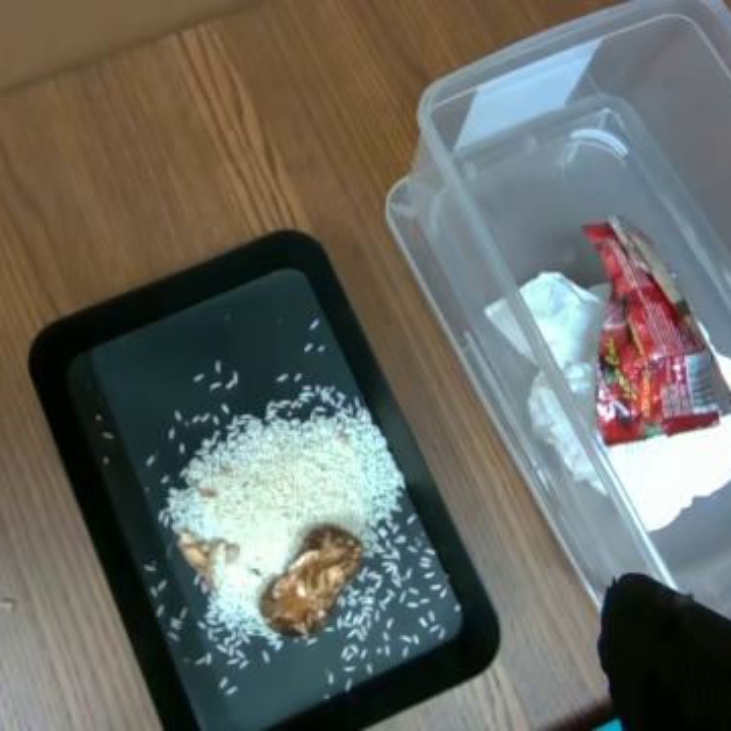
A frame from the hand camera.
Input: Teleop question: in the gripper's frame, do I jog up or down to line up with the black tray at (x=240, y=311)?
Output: In the gripper's frame, the vertical direction toward the black tray at (x=240, y=311) is down.
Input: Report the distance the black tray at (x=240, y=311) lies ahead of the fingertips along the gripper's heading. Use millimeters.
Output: 325 mm forward.
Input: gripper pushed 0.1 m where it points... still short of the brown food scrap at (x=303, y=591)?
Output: yes
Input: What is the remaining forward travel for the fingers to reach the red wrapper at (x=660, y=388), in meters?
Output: The red wrapper at (x=660, y=388): 0.248 m.
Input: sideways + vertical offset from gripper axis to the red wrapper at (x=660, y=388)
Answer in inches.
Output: To center the red wrapper at (x=660, y=388) on the tool axis, the gripper moves 8.0 in to the right and 3.8 in down.
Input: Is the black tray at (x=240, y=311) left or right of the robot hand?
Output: Left, I think.
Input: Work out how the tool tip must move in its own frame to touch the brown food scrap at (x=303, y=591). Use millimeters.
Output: The TCP reaches the brown food scrap at (x=303, y=591) after a tool-frame translation of 7 mm to the right, 211 mm down and 214 mm forward.
